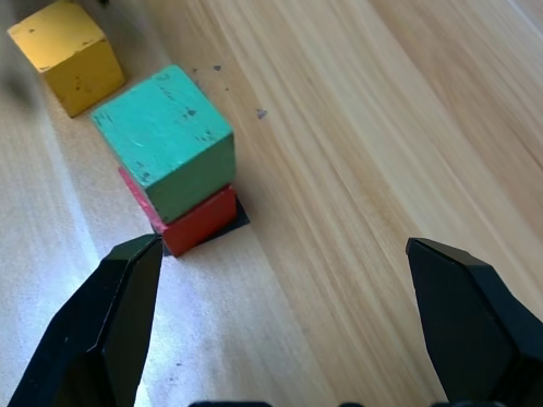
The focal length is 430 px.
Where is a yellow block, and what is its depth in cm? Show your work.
Pixel: (60, 38)
Endpoints: (42, 74), (101, 30)
Apparent size = √((101 − 42)² + (74 − 30)²) = 74 px
Actual size ≈ 3.9 cm
Depth = focal length × actual size / apparent size = 430 × 3.9 / 74 = 22.7 cm
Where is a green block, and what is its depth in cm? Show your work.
Pixel: (169, 136)
Endpoints: (135, 86), (209, 194)
Apparent size = √((209 − 135)² + (194 − 86)²) = 131 px
Actual size ≈ 5.2 cm
Depth = focal length × actual size / apparent size = 430 × 5.2 / 131 = 17.1 cm
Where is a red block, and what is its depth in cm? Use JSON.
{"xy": [215, 213], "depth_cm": 21.0}
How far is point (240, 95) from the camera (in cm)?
26.1
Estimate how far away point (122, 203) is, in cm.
23.6
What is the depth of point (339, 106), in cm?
25.7
